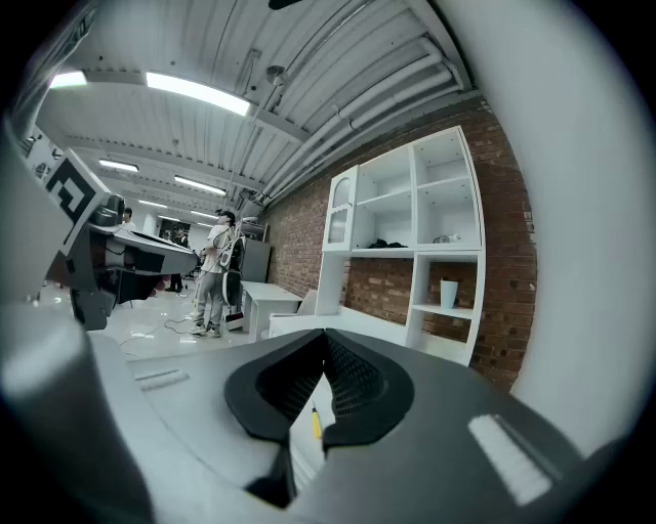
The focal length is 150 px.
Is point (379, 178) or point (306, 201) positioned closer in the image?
point (379, 178)

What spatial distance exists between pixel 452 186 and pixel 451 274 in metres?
0.483

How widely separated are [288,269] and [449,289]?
6.873 feet

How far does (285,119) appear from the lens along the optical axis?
4.821ft

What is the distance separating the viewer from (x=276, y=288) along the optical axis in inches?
88.79

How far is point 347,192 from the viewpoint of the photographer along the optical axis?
107.5 cm

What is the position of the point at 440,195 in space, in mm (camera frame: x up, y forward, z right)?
(316, 659, 583)

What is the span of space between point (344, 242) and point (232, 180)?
2.994 m

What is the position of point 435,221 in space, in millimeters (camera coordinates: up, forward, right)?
(211, 792, 639)

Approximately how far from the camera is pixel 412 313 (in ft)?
2.088

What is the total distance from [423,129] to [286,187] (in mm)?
2208

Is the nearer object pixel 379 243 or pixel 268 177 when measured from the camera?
pixel 379 243

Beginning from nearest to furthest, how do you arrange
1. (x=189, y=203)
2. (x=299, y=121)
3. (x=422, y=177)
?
(x=422, y=177)
(x=299, y=121)
(x=189, y=203)

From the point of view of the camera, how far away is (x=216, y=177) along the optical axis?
249.9cm

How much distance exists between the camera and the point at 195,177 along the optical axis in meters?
2.493

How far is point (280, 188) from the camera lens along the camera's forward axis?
2.601 meters

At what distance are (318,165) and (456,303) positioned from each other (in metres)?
2.110

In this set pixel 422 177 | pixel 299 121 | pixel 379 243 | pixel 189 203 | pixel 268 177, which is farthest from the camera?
pixel 189 203

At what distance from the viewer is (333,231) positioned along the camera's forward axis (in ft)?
3.746

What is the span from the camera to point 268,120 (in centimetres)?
134.1

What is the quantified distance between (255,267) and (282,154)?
205.3 cm

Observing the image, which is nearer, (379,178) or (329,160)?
(379,178)

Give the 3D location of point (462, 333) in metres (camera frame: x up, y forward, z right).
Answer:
(-0.423, 0.639, 0.753)
